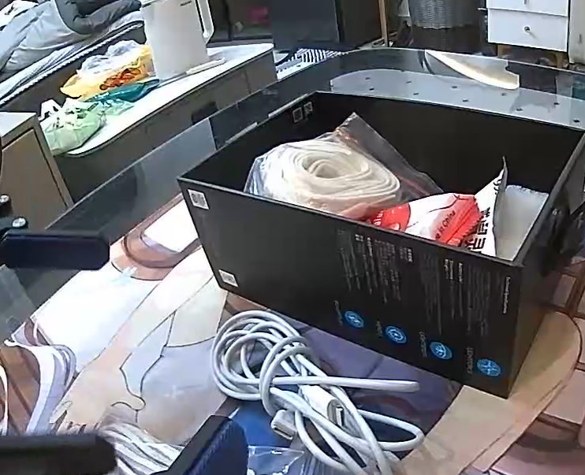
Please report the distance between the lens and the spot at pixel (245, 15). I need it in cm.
275.1 cm.

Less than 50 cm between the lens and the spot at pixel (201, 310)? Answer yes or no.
Yes.

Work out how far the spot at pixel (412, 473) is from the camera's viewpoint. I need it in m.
0.167 m.

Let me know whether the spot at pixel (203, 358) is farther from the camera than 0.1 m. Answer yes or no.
Yes.

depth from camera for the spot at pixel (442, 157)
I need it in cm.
27.1 cm.

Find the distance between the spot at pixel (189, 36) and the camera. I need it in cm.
114.6 cm.

